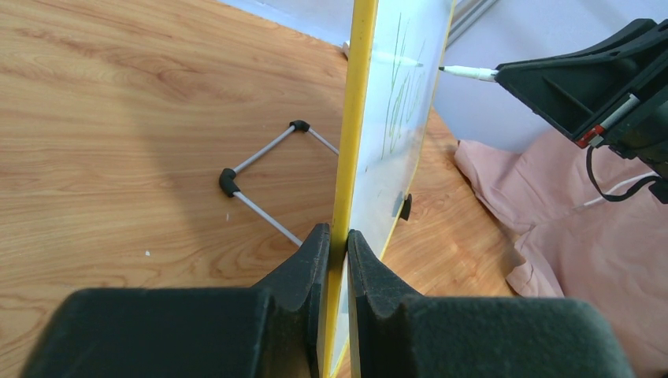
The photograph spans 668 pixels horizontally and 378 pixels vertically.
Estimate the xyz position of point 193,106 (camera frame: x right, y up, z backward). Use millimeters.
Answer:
(-127, 74, -293)

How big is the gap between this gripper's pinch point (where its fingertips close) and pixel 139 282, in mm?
124

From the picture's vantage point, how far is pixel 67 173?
19.6cm

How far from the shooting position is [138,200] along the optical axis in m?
0.21

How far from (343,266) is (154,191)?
0.16 m

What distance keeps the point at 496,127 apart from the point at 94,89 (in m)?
0.81

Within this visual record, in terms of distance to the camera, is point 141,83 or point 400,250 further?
point 400,250

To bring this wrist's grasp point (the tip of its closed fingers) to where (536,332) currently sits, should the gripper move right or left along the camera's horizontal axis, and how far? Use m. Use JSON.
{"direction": "right", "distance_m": 0.019}

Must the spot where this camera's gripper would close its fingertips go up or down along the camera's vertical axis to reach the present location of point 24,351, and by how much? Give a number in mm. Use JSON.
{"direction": "down", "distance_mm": 50}

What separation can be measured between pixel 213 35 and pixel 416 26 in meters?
0.29

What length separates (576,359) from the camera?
30 millimetres

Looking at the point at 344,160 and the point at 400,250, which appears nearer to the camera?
the point at 344,160

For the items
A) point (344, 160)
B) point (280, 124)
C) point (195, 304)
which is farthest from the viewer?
point (280, 124)

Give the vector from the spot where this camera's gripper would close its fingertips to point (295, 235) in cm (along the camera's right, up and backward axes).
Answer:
(-3.7, -1.8, -14.0)

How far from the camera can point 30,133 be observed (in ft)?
0.64

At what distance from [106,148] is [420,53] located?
20.9 centimetres

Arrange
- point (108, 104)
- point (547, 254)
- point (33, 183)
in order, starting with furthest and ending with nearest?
point (547, 254) > point (108, 104) > point (33, 183)

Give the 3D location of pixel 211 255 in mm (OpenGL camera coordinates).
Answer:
(-86, -42, -228)

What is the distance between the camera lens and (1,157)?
179 millimetres

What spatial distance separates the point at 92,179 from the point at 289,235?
140 millimetres

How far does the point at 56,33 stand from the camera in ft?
0.80

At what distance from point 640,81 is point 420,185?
0.30 m

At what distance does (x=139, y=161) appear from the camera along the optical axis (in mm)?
230

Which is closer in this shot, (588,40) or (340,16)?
(340,16)

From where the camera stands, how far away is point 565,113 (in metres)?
0.28

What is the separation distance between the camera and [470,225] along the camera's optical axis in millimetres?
565

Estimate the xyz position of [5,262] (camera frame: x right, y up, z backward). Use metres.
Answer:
(-0.157, -0.033, -0.157)
